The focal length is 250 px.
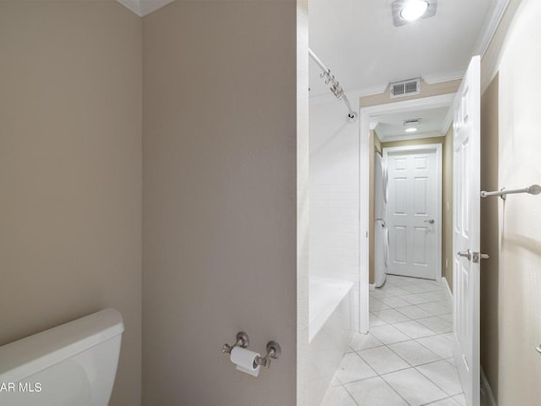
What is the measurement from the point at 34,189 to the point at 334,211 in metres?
2.18

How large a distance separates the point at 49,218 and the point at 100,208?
19 centimetres

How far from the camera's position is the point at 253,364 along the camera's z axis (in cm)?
90

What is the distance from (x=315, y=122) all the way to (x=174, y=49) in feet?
5.41

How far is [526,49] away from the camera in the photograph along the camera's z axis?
3.33 ft

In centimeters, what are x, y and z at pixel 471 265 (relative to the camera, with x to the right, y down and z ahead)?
(117, 36, 140)

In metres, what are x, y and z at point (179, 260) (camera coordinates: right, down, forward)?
(-0.44, 0.27, 1.21)

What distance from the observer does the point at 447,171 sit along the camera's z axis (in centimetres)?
349

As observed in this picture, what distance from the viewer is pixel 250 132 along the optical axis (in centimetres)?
100

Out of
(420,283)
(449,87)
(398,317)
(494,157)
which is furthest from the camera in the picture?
(420,283)

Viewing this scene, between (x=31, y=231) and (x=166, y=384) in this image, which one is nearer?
(x=31, y=231)

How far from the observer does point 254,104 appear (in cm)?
99

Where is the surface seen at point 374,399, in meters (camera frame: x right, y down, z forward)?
(0.68, 1.29, 1.60)

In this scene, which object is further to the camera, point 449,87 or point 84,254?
point 449,87

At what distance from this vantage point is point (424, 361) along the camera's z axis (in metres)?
1.96

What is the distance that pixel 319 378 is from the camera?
1.56 m

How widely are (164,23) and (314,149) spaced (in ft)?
5.58

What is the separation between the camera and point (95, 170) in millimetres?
1140

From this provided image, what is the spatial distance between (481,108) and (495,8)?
1.98 feet

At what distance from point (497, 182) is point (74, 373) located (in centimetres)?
217

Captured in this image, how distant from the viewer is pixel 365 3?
1.34 m

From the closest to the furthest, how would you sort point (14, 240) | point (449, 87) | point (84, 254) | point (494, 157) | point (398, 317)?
point (14, 240) → point (84, 254) → point (494, 157) → point (449, 87) → point (398, 317)

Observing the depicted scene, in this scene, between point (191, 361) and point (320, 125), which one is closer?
point (191, 361)
